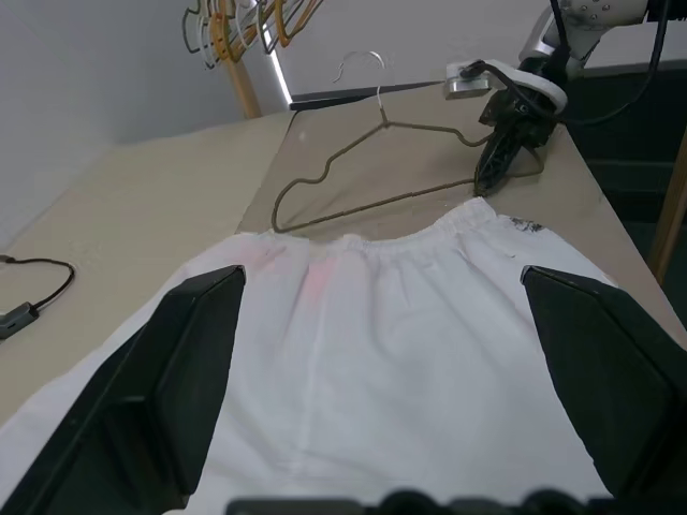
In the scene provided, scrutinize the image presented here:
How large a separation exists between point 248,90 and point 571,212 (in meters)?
0.587

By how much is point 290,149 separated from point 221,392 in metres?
0.593

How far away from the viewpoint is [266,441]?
0.282 metres

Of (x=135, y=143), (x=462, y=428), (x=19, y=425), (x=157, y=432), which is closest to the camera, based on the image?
(x=157, y=432)

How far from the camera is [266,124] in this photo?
0.747m

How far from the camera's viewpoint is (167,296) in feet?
0.262

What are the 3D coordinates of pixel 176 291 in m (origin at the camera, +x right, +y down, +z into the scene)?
(-0.032, 0.006, 0.081)

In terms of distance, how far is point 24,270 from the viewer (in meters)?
0.565

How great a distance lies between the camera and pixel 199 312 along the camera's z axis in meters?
0.075

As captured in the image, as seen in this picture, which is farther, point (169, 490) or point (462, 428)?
point (462, 428)

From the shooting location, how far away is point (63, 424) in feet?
0.202

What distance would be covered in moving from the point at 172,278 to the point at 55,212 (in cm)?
37.8

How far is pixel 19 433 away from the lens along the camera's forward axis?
345 millimetres

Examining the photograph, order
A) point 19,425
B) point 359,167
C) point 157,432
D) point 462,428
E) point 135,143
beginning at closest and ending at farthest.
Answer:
point 157,432 → point 462,428 → point 19,425 → point 359,167 → point 135,143

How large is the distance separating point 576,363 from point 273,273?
1.107 feet

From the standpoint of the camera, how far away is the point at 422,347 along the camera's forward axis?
0.302 metres

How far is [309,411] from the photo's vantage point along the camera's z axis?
0.289m

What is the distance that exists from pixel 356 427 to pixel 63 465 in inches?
9.23

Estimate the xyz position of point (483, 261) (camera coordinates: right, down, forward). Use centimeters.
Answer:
(11.4, 0.3, 34.1)

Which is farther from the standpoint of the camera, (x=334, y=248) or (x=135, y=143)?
(x=135, y=143)

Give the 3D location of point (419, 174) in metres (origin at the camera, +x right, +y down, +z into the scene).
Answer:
(0.091, -0.098, 0.497)

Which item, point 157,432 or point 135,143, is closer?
point 157,432

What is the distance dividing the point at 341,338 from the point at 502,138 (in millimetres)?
256
